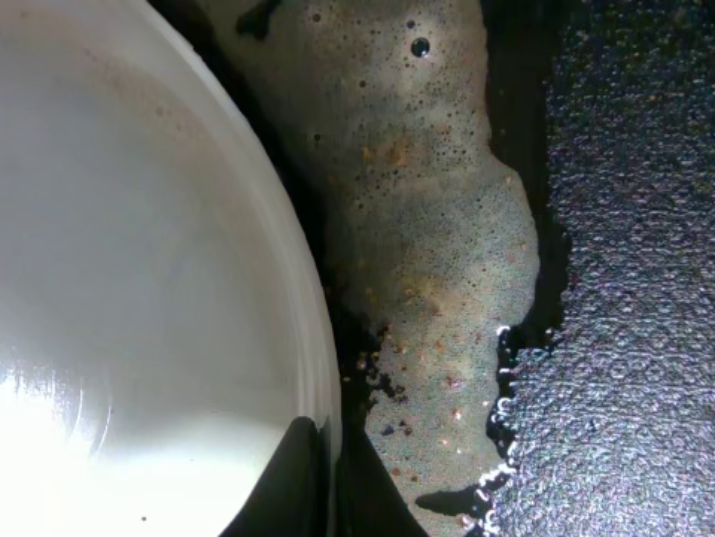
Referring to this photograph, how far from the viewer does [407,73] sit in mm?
89

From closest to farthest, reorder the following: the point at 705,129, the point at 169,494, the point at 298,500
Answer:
the point at 298,500 < the point at 705,129 < the point at 169,494

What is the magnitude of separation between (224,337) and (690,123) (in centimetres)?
9.6

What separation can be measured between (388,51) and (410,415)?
7.2 centimetres

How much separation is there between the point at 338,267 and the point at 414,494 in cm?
5.3

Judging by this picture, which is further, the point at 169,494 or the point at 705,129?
the point at 169,494

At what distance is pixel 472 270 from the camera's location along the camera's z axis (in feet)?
0.314

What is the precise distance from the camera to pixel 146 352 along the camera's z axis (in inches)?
4.02

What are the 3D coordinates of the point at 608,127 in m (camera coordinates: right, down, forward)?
(0.044, -0.025, 0.088)

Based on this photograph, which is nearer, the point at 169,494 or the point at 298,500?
the point at 298,500

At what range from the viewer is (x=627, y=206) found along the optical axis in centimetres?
9.1

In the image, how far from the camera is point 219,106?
0.091m

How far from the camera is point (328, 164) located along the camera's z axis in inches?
3.70

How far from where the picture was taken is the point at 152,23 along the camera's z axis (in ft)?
0.292

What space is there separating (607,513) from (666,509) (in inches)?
0.44

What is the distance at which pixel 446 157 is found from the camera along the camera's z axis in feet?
0.301

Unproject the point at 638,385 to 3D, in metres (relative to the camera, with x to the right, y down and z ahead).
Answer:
(0.055, 0.023, 0.097)
